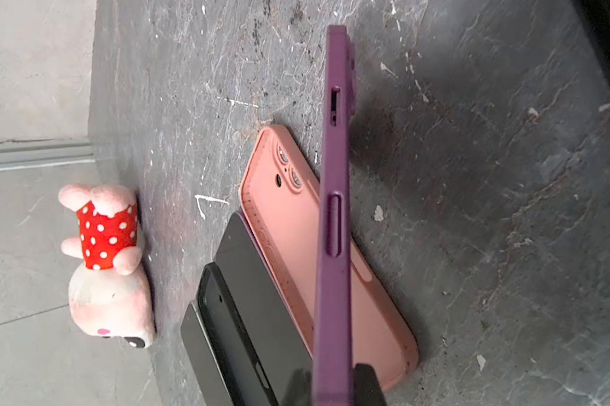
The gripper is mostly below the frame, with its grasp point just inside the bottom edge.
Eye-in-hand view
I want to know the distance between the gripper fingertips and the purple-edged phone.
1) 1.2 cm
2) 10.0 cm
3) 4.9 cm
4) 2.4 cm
4)
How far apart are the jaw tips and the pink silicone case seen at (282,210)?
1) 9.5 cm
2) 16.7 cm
2)
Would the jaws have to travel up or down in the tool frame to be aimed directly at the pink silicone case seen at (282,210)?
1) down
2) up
1)
